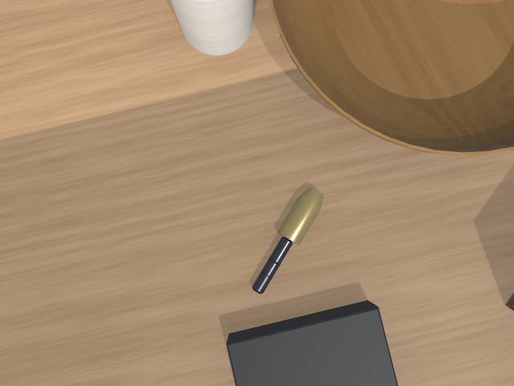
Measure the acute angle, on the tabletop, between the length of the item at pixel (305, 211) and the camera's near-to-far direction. 33°.
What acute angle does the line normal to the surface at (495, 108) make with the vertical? 44°.
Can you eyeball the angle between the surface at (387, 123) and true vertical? 40°.
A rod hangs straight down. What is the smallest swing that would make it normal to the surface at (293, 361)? 0°.
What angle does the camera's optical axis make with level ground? 86°.
